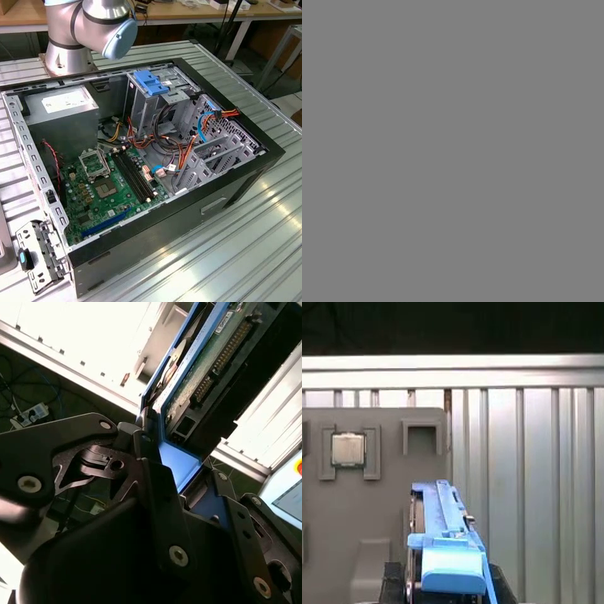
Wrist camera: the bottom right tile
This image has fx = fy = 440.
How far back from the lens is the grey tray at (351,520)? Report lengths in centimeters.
46.7 cm

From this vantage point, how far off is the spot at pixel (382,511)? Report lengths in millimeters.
470 mm

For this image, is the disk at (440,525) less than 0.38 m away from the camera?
yes

